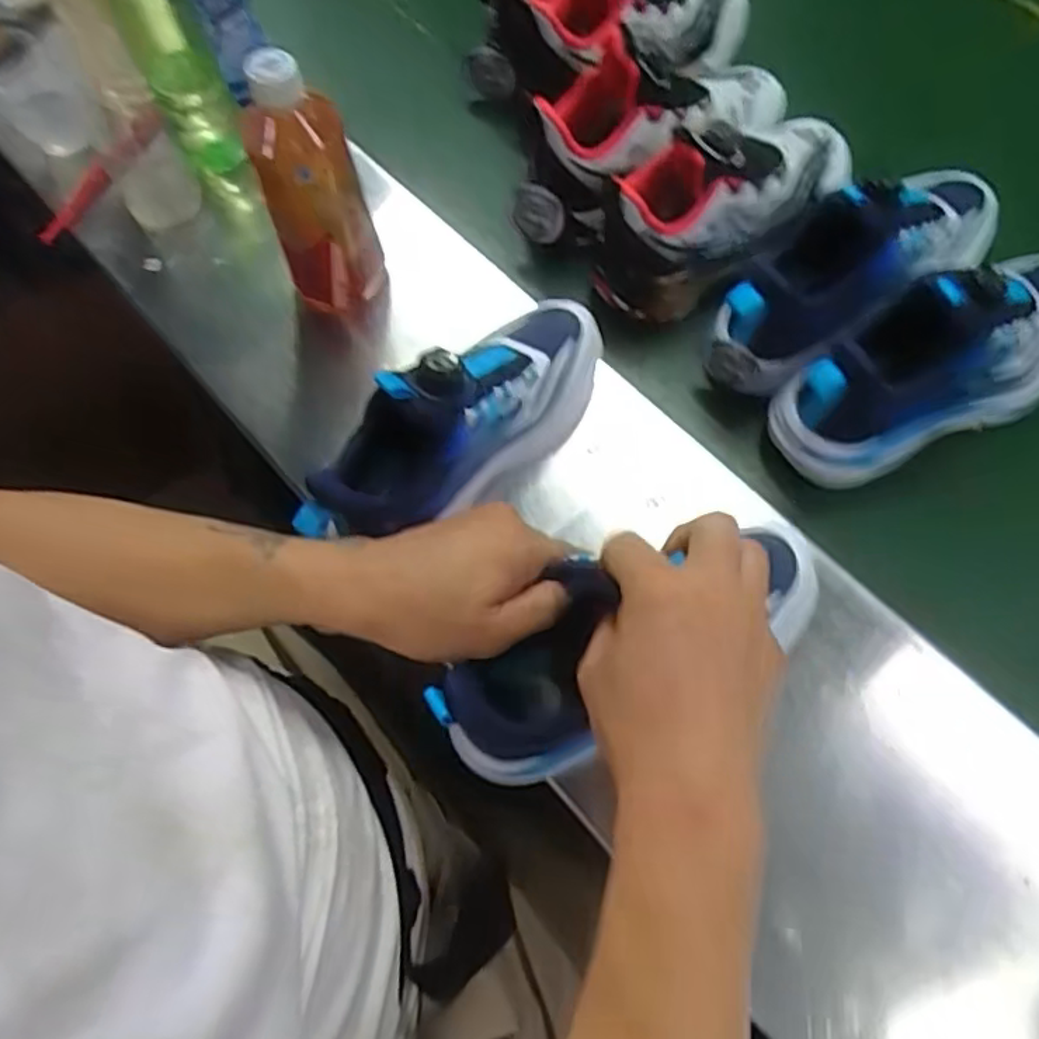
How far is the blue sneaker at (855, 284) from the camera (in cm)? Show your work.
Edges: (704, 368), (990, 186)
Real span across the view ≈ 25.5 cm
Span in the image = sqrt((990 - 704)^2 + (368 - 186)^2) = 339 px
Focal length ≈ 800 px
Distance = focal length * real span / span in the image = 800 * 25.5 / 339 = 60.2 cm
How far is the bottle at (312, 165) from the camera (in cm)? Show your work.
Edges: (261, 47), (356, 311)
Real span across the view ≈ 19.8 cm
Span in the image = sqrt((356 - 261)^2 + (311 - 47)^2) = 281 px
Distance = focal length * real span / span in the image = 800 * 19.8 / 281 = 56.4 cm
